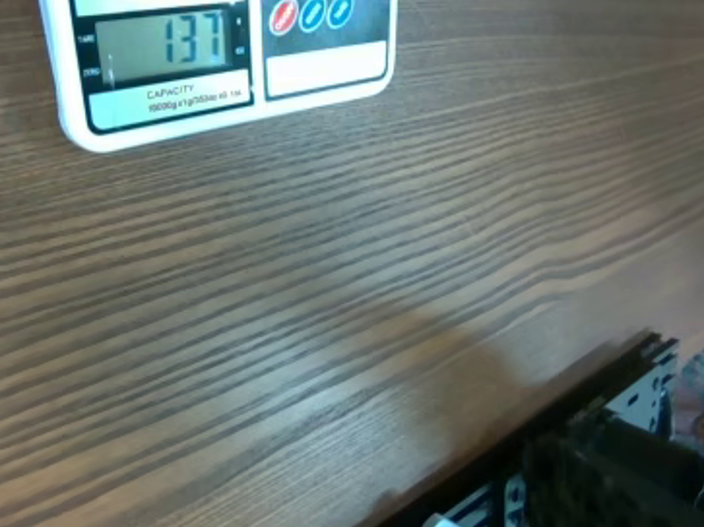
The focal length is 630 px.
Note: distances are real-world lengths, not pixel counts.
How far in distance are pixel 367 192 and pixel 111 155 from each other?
133 mm

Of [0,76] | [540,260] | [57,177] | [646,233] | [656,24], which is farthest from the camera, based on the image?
[646,233]

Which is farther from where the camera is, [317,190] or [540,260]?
[540,260]

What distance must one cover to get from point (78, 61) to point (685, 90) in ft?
1.565

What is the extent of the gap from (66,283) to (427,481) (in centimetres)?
27.0

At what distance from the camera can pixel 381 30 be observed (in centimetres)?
27.0

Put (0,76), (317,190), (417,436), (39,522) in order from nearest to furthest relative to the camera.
(0,76) → (39,522) → (317,190) → (417,436)

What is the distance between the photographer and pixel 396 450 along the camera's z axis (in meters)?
0.375

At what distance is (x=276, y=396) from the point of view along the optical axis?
30.1 centimetres

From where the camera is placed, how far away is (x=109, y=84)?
0.195m

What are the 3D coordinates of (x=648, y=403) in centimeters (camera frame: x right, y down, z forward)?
(22.5, 10.8, 53.1)

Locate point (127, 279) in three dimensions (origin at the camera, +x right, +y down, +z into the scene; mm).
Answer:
(-87, 6, 234)

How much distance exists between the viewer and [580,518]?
0.094m

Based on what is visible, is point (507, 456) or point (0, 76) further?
point (507, 456)

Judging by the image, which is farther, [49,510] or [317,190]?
[317,190]

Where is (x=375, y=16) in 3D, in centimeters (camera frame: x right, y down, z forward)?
(0.9, -10.4, 26.5)

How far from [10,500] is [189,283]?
10.6 cm

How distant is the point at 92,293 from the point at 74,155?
5.2 centimetres

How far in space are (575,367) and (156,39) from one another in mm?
404

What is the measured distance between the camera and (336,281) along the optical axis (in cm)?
31.1

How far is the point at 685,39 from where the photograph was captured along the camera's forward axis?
499 mm

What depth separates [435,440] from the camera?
1.306ft

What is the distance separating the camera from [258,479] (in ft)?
1.000
